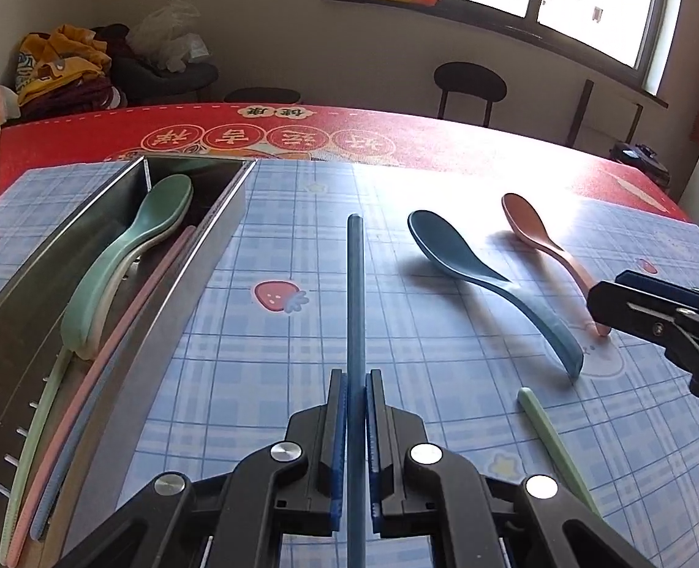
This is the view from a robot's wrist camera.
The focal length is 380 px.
The real-world distance between point (97, 477) and point (650, 378) is approximately 11.6 in.
The distance between the lens and point (345, 49) is 40.3 in.
The depth of point (417, 274) is 9.3 in.
In the real scene, point (417, 274) and point (241, 186) are separated by 5.0 in, point to point.
When point (598, 373) and point (97, 477) are compared by camera distance, the farther is point (598, 373).
